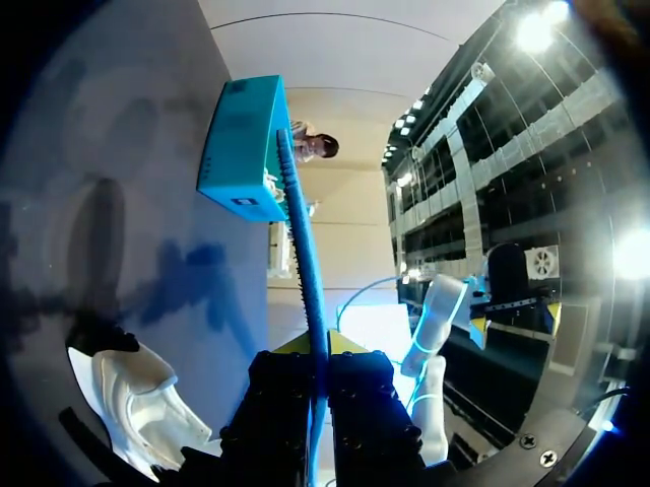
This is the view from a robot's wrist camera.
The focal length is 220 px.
### As seen in the photo, which lies farther from the camera: the point at (313, 174) or the point at (179, 312)?
the point at (313, 174)

### As seen in the photo, which lies farther from the camera: the point at (240, 220) or the point at (466, 405)?
the point at (466, 405)

### As seen in the photo, which lies farther from the camera: the point at (459, 386) or the point at (258, 172)?
the point at (459, 386)

### How far away from the viewer does the point at (179, 132) sit?
10.3 inches

### what is distance between the point at (258, 172) and the point at (179, 132)
6.6 inches

### Taking depth into account, what's the distance between the point at (466, 405) and the point at (313, 174)?
225.2 inches

